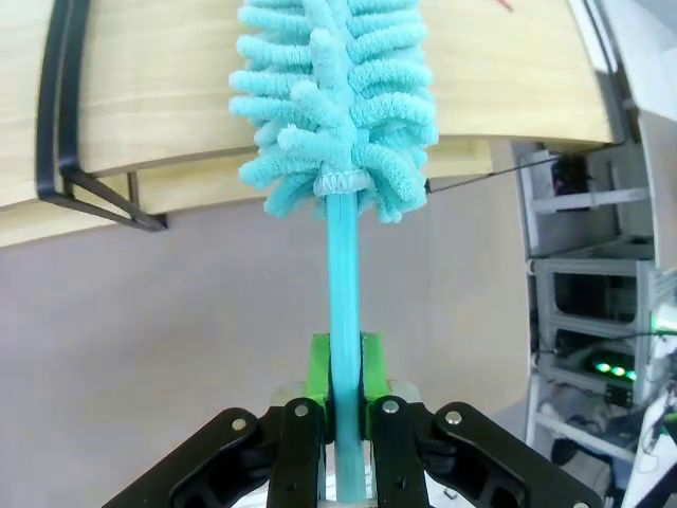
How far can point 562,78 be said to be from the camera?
0.246 metres

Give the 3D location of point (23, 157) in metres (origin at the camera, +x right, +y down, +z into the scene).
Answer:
(-0.157, -0.051, 0.140)

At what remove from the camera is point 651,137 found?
1024 millimetres

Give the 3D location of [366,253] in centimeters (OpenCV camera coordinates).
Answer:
(4.0, -0.9, 56.6)

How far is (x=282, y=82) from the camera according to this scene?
10.7cm

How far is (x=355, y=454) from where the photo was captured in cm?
11.7

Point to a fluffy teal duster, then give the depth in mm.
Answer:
(332, 94), 105 mm

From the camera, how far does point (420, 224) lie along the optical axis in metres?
0.593

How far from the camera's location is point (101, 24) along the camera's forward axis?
0.479 ft

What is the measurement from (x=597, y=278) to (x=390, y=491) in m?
2.292

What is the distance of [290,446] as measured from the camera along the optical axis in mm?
87

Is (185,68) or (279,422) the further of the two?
(185,68)

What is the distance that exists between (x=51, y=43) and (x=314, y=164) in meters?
0.156

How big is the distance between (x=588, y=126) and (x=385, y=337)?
41.8cm

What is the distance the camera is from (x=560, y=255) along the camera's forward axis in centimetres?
184.0

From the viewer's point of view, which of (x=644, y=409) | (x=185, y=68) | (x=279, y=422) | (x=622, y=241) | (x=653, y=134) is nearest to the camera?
(x=279, y=422)

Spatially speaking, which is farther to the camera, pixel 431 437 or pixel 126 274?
pixel 126 274

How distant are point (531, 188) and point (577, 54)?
1.620 m
